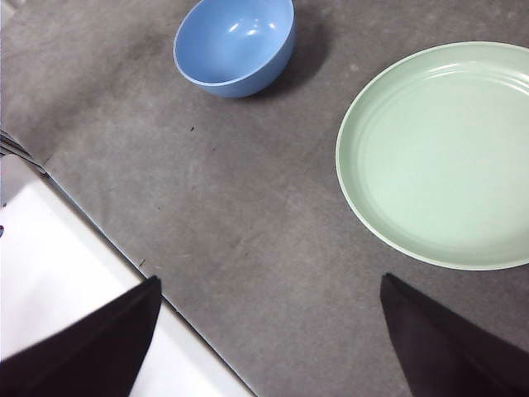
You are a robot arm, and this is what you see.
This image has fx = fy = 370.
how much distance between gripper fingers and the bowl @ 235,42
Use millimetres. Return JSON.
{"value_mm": 396}
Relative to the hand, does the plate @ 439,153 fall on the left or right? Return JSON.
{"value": "right"}
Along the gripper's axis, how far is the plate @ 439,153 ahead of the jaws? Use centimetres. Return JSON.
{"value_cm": 21.1}
